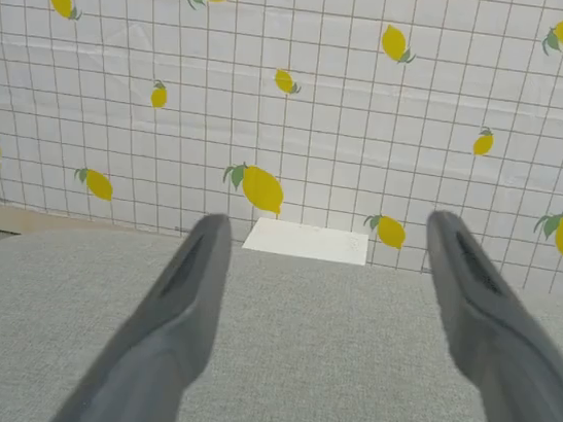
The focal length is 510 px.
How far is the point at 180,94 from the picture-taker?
948 mm

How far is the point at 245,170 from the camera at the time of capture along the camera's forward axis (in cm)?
98.8

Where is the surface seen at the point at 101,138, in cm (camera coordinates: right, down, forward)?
(-35.9, -14.6, 102.1)

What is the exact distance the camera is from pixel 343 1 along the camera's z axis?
0.825 m

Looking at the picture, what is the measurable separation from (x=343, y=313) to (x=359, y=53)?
1.932 feet

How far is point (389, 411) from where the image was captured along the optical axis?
0.978 feet

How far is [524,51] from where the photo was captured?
800 millimetres

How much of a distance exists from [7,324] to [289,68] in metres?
0.658

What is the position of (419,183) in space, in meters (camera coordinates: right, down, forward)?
(0.255, -0.052, 0.927)

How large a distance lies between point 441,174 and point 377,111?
0.544ft

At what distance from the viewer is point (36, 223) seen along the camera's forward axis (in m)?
1.138

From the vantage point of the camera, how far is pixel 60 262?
440 millimetres

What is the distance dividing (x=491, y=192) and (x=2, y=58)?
963mm

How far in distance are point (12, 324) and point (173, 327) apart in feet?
1.059

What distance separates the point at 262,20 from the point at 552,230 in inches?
25.50

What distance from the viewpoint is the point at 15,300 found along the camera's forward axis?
1.261 feet

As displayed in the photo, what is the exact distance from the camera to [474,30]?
80.2cm

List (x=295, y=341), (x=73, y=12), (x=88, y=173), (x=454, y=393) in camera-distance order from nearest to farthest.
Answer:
(x=454, y=393)
(x=295, y=341)
(x=73, y=12)
(x=88, y=173)

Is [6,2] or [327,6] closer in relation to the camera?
[327,6]

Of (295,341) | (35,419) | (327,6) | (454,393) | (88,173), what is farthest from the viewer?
(88,173)

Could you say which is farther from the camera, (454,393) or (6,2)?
(6,2)

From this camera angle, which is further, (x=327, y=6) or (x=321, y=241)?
(x=321, y=241)

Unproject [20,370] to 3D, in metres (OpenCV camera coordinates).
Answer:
(-0.160, 0.097, 0.317)
